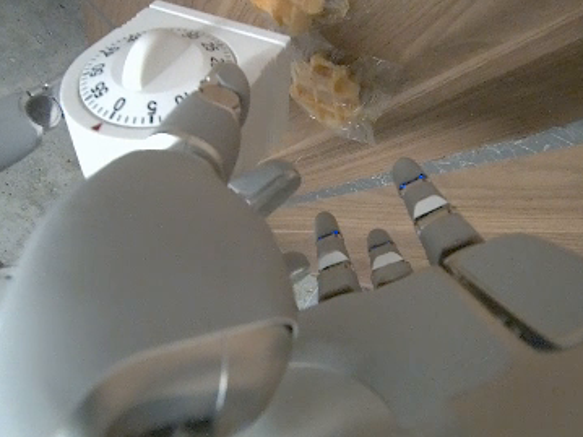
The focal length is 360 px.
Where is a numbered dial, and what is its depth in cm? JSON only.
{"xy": [140, 73], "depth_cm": 13.3}
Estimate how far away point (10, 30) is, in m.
0.848
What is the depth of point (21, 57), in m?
0.854
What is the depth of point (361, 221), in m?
0.583
